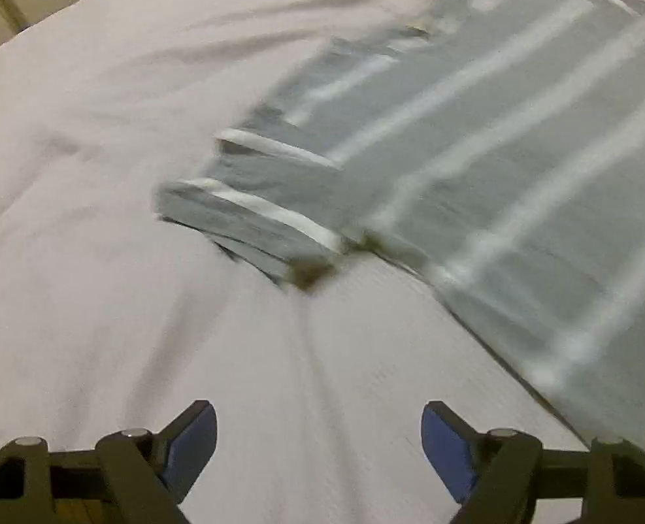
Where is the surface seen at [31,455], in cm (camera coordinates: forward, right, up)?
(7.7, -5.7, -3.6)

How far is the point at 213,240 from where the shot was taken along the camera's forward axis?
0.37m

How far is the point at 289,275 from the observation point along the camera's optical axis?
13.00 inches

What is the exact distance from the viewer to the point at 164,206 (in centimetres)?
39.9

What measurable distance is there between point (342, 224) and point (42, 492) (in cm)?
29.2

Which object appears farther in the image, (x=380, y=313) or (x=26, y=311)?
(x=26, y=311)

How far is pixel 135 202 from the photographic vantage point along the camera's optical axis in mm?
415

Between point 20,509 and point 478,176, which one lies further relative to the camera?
point 478,176

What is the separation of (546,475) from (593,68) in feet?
1.39

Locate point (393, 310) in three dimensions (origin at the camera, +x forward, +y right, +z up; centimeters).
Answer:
(29.2, 4.3, -2.9)

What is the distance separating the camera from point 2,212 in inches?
18.67

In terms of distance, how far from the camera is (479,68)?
1.331 feet

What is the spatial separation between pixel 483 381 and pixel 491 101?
9.57 inches

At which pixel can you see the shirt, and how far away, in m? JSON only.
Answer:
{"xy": [559, 149], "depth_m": 0.326}

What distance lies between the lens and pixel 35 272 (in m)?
0.41

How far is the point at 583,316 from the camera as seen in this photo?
0.24 m

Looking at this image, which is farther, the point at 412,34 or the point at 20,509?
the point at 412,34
